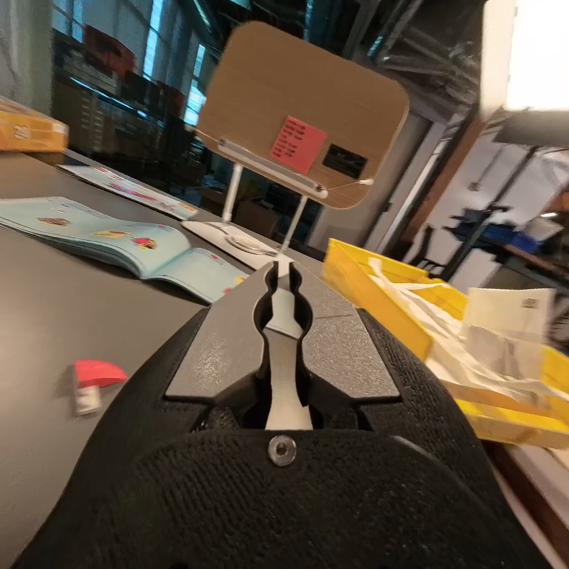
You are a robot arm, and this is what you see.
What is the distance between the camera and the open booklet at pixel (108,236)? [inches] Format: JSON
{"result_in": 10.7}
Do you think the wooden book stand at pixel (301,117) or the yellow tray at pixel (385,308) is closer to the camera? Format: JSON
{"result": "yellow tray"}
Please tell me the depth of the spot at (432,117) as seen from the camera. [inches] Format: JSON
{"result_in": 133.0}
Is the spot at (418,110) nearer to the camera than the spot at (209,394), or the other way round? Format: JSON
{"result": "spot at (209,394)"}
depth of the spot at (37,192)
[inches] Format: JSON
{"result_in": 13.1}
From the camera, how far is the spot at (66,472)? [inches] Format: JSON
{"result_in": 4.4}
